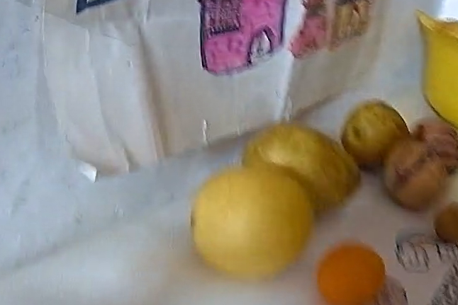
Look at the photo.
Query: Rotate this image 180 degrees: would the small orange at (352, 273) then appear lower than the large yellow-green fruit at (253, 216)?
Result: no
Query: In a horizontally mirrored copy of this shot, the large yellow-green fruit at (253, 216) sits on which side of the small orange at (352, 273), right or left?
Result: right
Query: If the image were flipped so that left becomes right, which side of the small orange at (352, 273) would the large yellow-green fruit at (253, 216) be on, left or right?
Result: right
